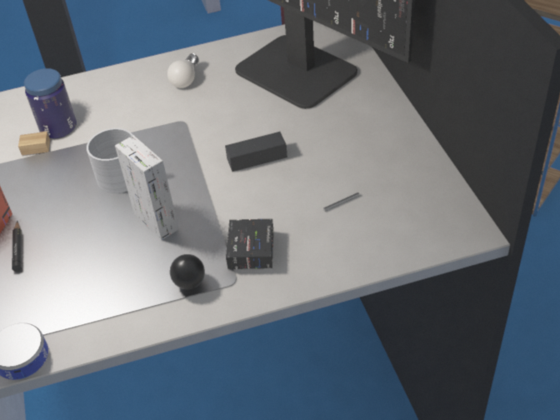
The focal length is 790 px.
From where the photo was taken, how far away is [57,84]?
4.900ft

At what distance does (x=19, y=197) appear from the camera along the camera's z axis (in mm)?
1451

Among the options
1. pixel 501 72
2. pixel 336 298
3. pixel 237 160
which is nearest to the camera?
pixel 501 72

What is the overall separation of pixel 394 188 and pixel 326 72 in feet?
1.171

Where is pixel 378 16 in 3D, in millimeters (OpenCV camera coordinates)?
(172, -339, 1395)

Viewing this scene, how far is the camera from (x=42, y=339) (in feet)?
3.881

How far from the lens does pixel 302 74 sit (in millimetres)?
1641

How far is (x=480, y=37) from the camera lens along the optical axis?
3.976 ft

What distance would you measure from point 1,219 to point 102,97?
387 mm

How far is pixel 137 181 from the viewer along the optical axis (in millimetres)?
1286

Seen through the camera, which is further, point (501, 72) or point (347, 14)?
point (347, 14)

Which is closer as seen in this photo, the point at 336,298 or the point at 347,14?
the point at 336,298

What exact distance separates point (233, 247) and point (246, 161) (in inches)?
8.86

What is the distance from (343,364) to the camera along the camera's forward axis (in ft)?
7.421

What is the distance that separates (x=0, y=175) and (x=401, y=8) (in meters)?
0.803

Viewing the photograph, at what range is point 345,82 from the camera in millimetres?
1620

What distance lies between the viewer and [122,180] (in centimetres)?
142.4

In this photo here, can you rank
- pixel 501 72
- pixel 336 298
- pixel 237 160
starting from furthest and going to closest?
pixel 237 160
pixel 336 298
pixel 501 72

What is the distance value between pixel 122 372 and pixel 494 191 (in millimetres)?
1368

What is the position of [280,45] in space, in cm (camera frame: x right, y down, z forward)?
(0.1, -35.7, 172.0)

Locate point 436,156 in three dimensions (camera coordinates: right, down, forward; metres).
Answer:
(0.284, -0.098, 1.458)

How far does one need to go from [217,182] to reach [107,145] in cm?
22.0
